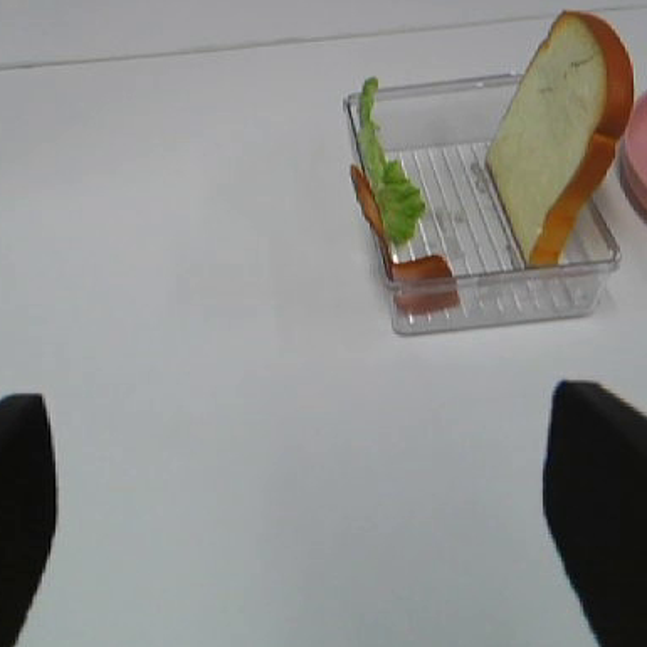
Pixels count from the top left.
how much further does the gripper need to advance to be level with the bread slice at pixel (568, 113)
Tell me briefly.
Roughly 375 mm.
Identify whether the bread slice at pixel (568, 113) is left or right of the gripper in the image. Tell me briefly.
Hmm, right.
